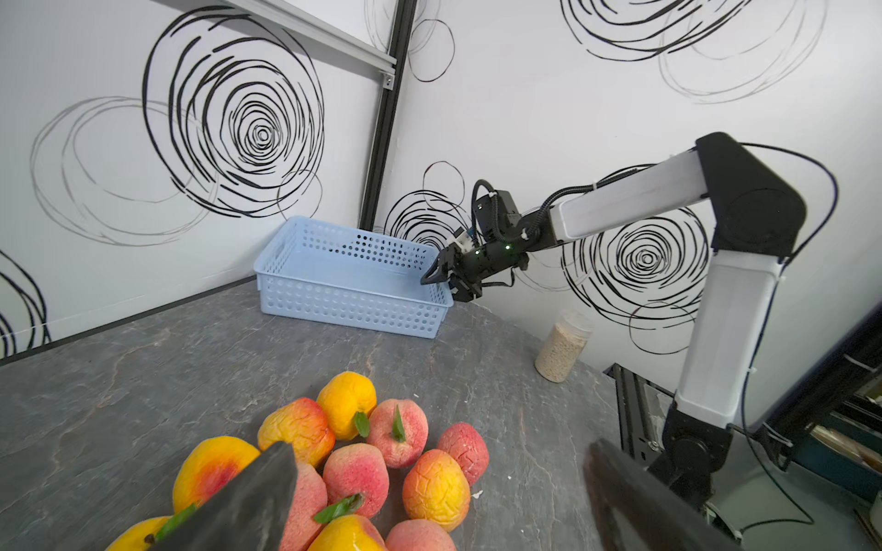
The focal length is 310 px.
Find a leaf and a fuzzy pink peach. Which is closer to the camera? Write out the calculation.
Leaf: pixel (347, 506), depth: about 26.5 cm
Fuzzy pink peach: pixel (399, 452), depth: about 35.0 cm
Compare the depths: 26.5 < 35.0
Closer: leaf
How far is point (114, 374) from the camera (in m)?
0.368
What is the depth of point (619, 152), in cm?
61.3
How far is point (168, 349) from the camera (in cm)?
41.5
